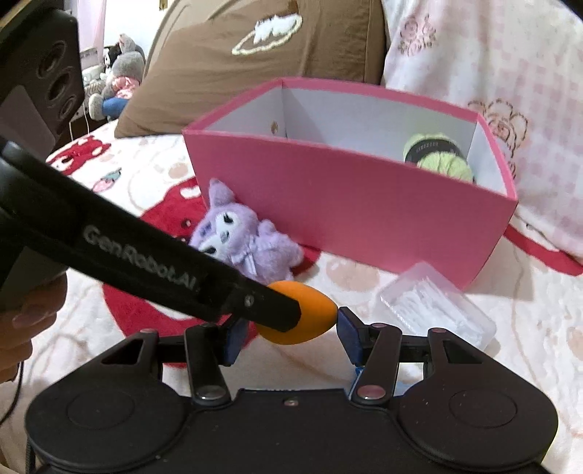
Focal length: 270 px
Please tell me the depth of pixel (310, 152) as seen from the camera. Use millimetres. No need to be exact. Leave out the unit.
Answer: 184
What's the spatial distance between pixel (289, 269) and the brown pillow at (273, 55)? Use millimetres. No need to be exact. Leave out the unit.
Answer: 368
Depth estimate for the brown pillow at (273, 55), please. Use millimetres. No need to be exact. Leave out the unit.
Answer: 364
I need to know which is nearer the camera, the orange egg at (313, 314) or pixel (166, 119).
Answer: orange egg at (313, 314)
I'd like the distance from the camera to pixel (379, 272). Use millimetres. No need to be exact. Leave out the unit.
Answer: 243
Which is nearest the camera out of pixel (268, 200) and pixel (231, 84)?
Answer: pixel (268, 200)
